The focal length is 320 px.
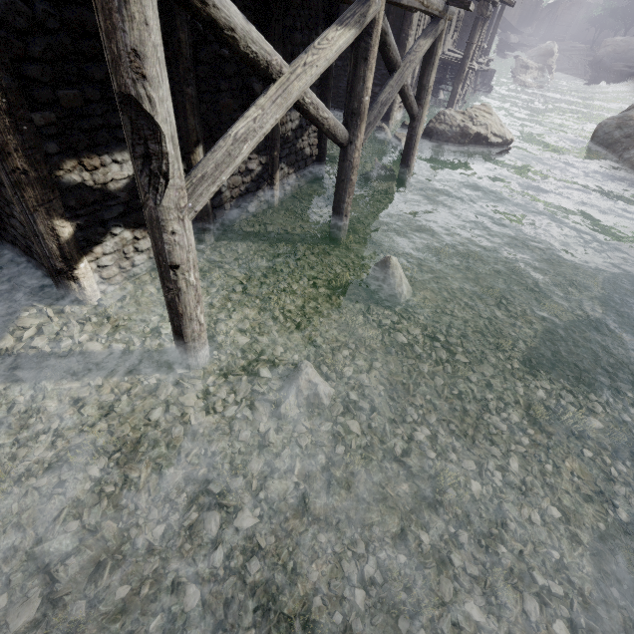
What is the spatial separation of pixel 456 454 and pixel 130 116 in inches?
212

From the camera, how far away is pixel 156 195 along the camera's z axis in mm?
3118

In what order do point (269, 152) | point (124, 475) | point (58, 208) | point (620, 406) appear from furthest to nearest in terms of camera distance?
point (269, 152) > point (620, 406) > point (58, 208) > point (124, 475)

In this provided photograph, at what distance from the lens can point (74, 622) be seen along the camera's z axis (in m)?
2.75

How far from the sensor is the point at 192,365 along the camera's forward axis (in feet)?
15.5

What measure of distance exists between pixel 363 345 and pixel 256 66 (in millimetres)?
4260

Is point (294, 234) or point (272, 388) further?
point (294, 234)

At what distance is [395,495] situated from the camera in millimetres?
3974

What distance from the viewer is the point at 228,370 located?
16.0 feet

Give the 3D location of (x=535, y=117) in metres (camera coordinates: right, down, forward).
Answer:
(15.73, -14.36, 22.97)

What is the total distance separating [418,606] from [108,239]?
636cm

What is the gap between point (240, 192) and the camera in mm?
7483

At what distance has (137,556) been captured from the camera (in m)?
3.16

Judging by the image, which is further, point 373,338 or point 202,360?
point 373,338

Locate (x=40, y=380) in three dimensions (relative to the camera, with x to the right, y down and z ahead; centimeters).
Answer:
(-369, 84, 424)

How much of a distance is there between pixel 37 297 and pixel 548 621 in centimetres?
793

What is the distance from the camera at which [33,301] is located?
501cm

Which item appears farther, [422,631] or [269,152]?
[269,152]

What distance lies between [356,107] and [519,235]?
22.1 feet

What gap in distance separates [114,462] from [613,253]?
13.2 m

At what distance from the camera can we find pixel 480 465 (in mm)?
4421

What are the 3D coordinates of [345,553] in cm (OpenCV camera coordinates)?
(31, 258, 347)

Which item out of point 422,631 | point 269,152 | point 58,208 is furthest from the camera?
point 269,152
